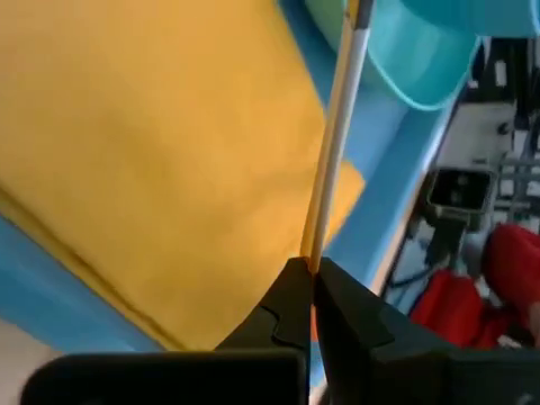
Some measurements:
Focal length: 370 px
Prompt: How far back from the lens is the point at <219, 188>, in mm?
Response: Somewhere near 137 millimeters.

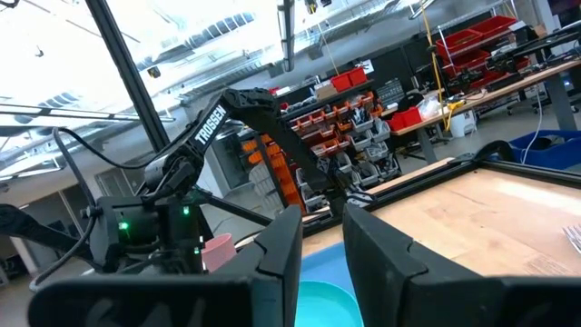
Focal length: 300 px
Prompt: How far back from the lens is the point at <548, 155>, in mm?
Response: Somewhere near 2245 millimeters.

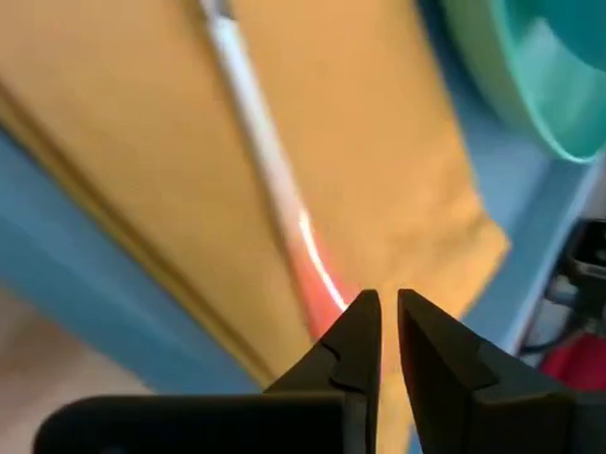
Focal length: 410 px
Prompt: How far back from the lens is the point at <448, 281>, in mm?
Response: Somewhere near 167 millimeters.

